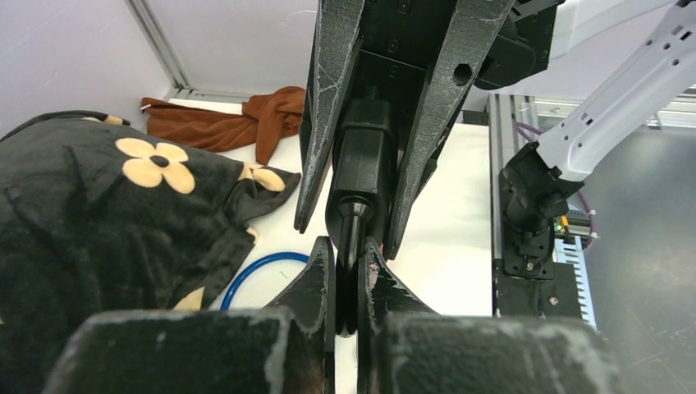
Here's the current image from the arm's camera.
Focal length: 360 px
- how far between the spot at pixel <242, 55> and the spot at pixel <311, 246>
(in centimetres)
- The spot at pixel <311, 246> lies at a distance from the spot at pixel <242, 55> of about 47.3 centimetres.
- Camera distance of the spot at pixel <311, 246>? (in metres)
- From where the picture was taken, the spot at pixel <311, 246> is about 0.563 metres away.
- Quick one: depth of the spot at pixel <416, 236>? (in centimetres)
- The estimated depth of the spot at pixel <416, 236> from the camera is 56.2 centimetres.
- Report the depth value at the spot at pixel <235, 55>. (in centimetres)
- Looking through the camera, the spot at pixel <235, 55> is about 77.3 centimetres away.
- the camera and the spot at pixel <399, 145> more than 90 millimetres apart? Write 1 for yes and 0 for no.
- 1
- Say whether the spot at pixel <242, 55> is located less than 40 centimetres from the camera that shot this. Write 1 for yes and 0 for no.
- 0
